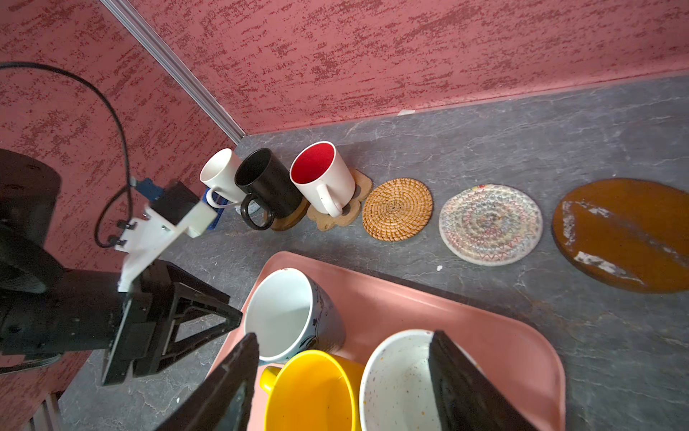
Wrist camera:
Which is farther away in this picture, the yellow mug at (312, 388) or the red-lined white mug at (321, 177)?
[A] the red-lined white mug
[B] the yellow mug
A
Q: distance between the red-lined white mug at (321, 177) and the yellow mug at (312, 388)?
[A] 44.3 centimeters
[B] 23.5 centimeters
B
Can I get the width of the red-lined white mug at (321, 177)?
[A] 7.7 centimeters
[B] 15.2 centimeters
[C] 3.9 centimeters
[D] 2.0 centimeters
A
